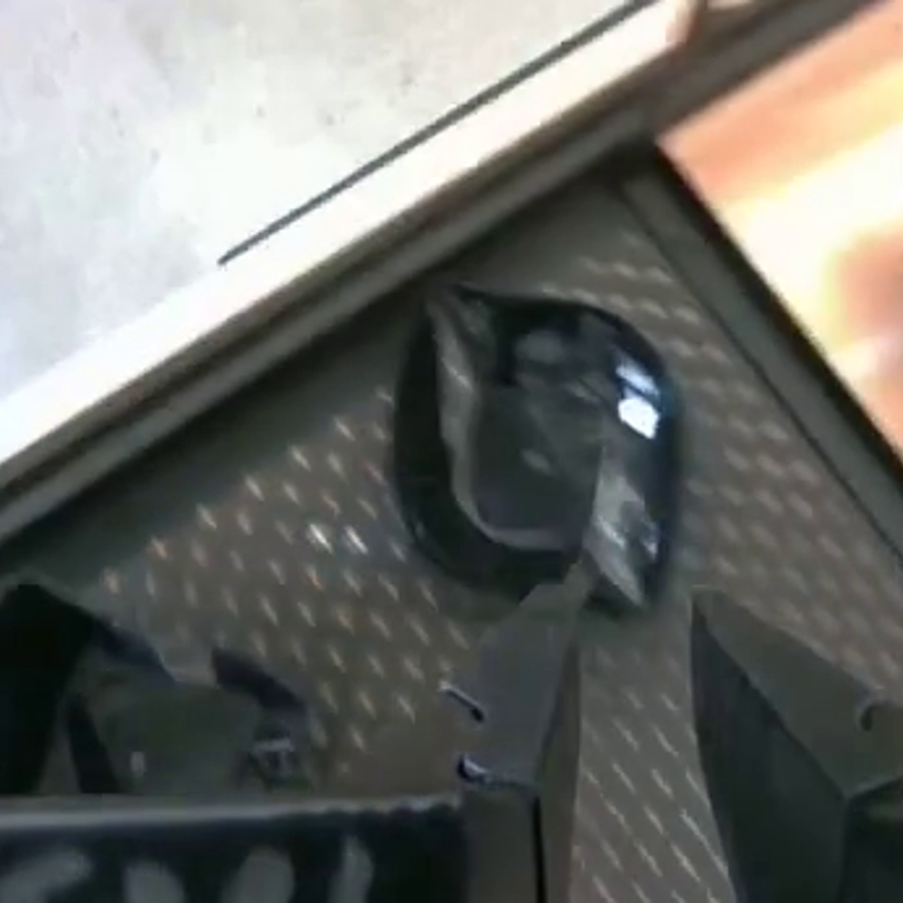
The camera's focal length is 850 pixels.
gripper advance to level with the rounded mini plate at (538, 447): 133 mm
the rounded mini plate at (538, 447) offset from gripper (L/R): 19 mm left
